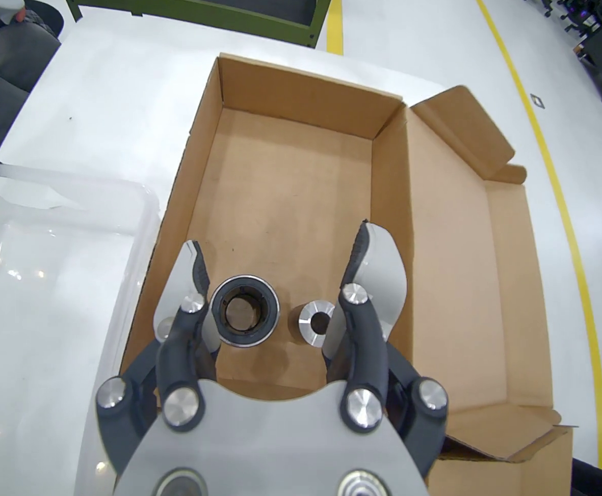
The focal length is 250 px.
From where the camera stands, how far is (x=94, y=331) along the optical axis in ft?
0.69

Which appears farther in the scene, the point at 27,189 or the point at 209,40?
the point at 209,40

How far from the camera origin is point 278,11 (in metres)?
0.64

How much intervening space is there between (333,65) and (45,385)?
512mm

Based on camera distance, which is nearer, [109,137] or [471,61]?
[109,137]

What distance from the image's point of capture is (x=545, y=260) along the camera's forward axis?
3.886 ft

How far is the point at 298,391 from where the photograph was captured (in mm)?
229

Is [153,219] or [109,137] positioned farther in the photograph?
[109,137]

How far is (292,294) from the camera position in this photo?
0.26m

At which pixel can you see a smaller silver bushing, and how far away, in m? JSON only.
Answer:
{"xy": [318, 322], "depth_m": 0.210}

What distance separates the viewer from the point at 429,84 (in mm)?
390

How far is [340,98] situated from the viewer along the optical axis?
0.899 feet

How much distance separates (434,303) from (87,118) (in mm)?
429

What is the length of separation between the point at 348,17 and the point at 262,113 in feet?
5.45

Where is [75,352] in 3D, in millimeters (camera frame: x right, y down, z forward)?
(-207, 97, 202)

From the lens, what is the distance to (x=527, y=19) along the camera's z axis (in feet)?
6.89

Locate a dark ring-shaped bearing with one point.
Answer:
(244, 311)

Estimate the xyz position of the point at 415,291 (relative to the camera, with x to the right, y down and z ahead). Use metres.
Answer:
(0.096, 0.037, 0.213)

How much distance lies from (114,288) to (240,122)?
0.23m
